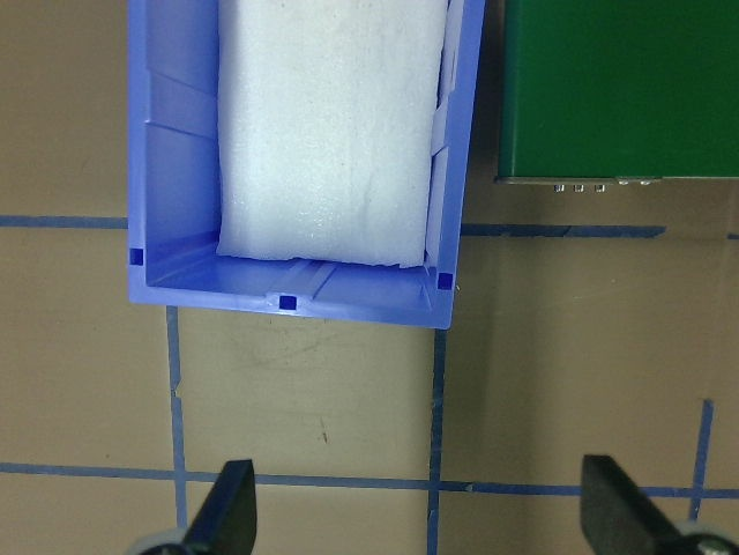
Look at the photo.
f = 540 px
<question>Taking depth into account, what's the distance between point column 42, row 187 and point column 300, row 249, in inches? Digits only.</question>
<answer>9.5</answer>
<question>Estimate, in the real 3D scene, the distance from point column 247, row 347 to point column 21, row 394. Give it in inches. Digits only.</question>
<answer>8.8</answer>
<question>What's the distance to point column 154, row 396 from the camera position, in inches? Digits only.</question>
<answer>19.5</answer>
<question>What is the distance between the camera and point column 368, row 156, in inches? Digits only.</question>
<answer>16.3</answer>
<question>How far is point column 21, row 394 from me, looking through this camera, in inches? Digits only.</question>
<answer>19.8</answer>
